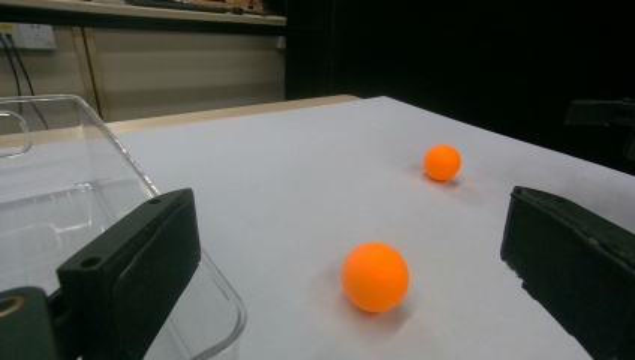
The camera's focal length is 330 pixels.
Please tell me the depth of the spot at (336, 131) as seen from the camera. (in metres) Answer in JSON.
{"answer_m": 0.474}
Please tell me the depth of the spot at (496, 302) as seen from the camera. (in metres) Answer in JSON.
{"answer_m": 0.217}
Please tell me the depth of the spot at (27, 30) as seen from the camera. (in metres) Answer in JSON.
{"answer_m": 1.052}
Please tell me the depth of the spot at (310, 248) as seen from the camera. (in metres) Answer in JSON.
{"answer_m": 0.243}
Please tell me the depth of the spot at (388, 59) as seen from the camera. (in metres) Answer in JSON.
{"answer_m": 1.155}
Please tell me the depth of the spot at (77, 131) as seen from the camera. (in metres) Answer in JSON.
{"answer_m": 0.254}
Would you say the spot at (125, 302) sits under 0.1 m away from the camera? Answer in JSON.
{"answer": true}
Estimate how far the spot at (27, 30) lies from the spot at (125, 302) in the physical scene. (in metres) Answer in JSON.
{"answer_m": 1.439}
